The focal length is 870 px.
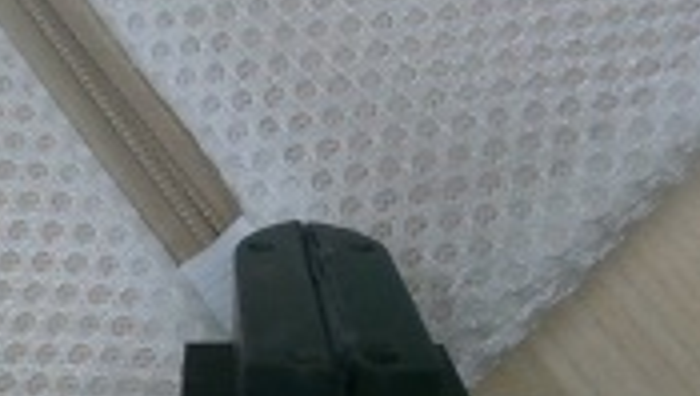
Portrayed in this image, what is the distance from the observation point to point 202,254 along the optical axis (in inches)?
3.90

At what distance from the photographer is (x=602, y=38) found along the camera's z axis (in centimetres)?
11.1

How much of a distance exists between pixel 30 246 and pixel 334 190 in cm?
4.3

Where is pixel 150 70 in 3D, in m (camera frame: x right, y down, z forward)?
(-0.028, -0.018, 0.118)

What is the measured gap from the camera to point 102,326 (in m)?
0.097

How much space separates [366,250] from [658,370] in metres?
0.043

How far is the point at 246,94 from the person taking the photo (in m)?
0.112

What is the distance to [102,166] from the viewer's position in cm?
11.6

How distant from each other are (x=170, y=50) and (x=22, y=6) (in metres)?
0.024

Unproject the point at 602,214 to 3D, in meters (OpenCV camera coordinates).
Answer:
(0.030, 0.002, 0.109)

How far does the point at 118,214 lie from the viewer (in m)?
0.112

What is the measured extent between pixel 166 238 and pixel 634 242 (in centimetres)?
5.8

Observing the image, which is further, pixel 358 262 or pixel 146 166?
pixel 146 166

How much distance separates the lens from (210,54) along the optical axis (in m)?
0.118

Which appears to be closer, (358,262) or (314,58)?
(358,262)

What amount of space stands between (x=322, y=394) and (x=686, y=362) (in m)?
0.056

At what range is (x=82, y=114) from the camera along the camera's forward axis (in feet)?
0.388

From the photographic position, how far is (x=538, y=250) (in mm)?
98

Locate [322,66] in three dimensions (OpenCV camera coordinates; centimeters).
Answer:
(-0.4, -1.6, 10.8)

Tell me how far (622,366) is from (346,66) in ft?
0.161
